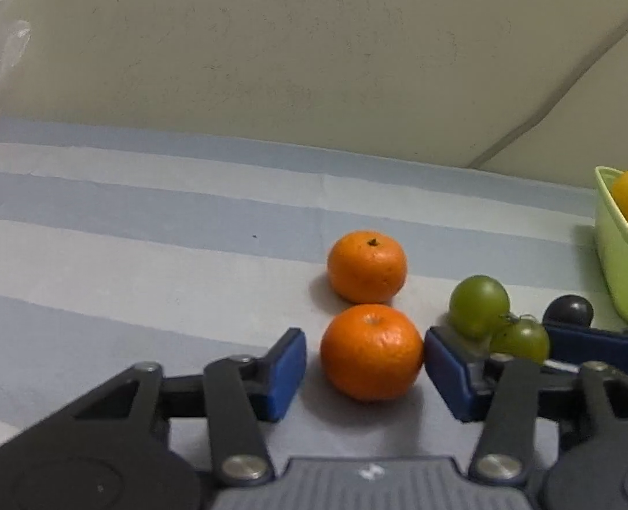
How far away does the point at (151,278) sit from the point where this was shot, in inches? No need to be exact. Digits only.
8
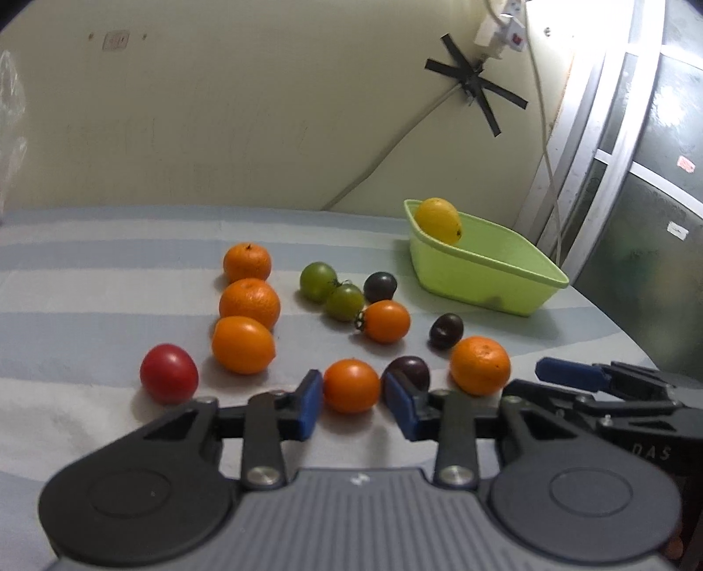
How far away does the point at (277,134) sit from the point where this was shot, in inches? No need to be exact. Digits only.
15
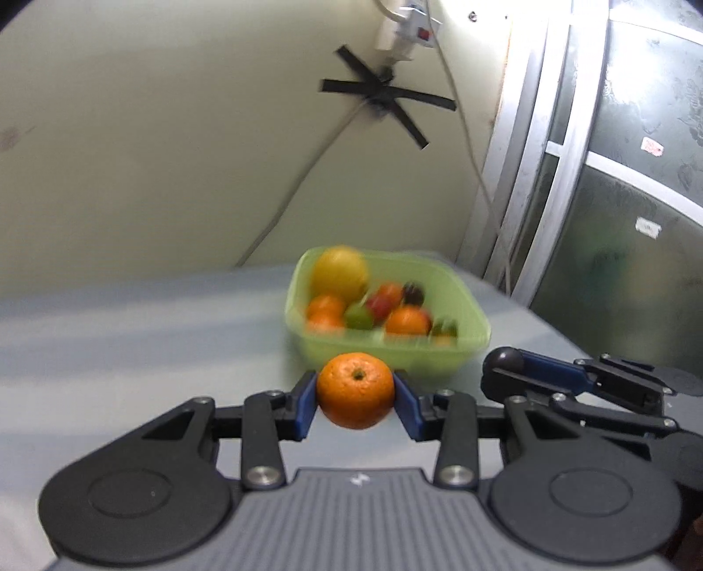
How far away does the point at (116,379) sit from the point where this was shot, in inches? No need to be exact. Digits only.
8
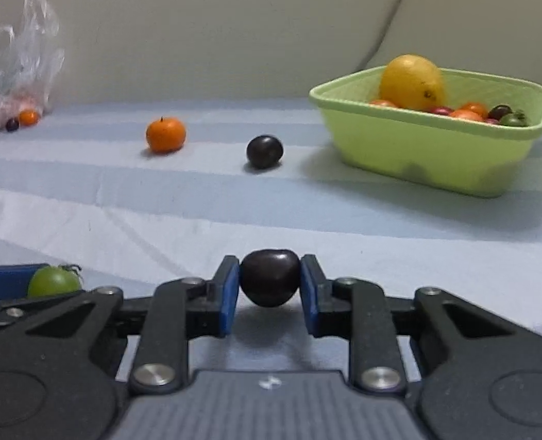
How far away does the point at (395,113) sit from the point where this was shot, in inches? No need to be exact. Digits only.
8
